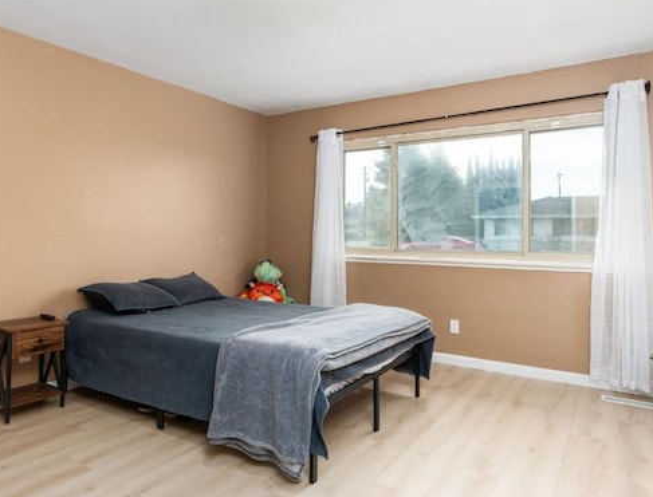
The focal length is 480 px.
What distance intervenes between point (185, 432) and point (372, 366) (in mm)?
1157

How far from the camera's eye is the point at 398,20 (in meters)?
3.03

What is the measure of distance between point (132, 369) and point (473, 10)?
2956 millimetres

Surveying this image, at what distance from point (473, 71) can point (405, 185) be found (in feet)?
3.85

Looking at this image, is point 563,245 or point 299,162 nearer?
point 563,245

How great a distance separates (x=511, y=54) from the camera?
143 inches

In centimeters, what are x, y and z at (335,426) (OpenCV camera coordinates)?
(5, 108, 287)

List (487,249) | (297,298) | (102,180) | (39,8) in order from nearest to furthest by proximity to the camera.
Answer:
(39,8)
(102,180)
(487,249)
(297,298)

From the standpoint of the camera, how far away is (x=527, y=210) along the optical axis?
4141 millimetres

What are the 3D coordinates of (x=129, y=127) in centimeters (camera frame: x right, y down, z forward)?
(-161, -98, 382)

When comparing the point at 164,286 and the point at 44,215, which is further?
the point at 164,286

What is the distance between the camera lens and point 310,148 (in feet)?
16.8

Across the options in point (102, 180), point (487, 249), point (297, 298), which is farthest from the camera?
point (297, 298)

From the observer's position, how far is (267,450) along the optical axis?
2284 millimetres

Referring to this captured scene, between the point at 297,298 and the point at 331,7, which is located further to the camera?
the point at 297,298

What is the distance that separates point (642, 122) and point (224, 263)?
12.0ft

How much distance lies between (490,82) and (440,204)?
3.61ft

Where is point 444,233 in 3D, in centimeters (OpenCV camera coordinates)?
(109, -13, 454)

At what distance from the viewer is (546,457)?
8.35 ft

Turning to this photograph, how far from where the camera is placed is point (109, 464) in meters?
2.28

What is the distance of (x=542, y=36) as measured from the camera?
3.33 meters

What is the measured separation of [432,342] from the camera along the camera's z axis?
3.51 m

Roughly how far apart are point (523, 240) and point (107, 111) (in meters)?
3.54
